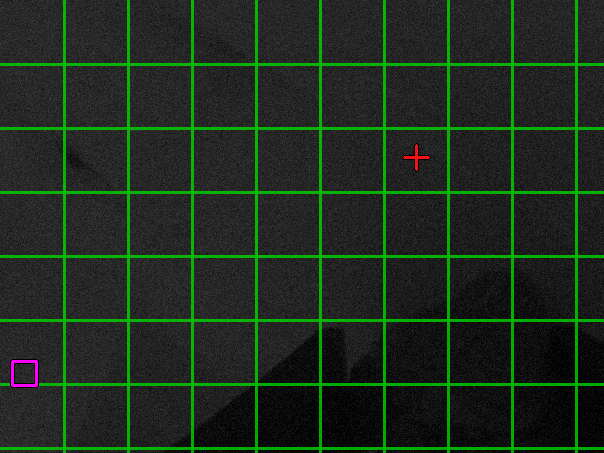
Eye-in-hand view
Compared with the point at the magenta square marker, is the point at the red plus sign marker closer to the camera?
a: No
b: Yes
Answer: b
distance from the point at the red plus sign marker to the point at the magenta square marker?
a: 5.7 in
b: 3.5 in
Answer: b
